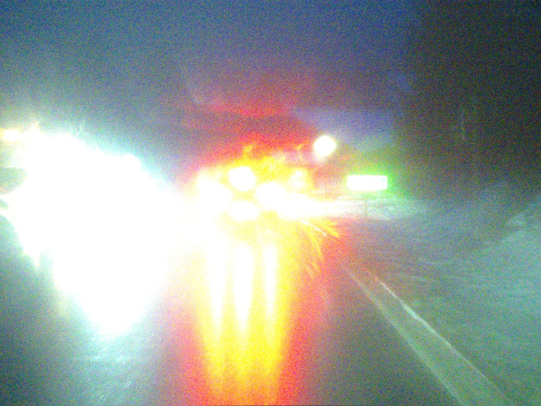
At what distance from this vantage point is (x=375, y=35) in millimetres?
31556

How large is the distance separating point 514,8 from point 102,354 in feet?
61.7

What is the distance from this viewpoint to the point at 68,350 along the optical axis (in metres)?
10.4

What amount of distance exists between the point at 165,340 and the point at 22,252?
13.3m

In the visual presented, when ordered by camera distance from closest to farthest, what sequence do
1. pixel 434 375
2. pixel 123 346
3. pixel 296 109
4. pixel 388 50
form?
pixel 434 375, pixel 123 346, pixel 388 50, pixel 296 109

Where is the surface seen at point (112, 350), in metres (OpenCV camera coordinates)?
(-1.44, 1.33, 10.55)

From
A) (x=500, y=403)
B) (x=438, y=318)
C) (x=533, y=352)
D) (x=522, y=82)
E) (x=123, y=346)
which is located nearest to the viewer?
(x=500, y=403)

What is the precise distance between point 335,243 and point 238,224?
3.91 meters

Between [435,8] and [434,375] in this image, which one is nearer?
[434,375]

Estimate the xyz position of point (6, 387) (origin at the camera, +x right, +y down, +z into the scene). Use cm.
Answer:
(-195, 135, 859)

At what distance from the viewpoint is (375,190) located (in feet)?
105

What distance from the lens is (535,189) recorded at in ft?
75.2

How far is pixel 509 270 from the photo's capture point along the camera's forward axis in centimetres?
1843

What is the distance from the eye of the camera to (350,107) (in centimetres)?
3194

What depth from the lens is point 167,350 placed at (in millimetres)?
10422

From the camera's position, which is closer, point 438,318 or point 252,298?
point 438,318

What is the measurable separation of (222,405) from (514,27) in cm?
2084

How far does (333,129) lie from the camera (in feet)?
131

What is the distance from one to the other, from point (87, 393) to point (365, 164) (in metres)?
24.2

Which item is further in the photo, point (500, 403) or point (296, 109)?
point (296, 109)

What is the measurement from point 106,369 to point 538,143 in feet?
64.5

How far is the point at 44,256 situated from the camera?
79.5ft

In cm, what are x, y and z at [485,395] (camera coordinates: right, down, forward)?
(148, 132, 797)
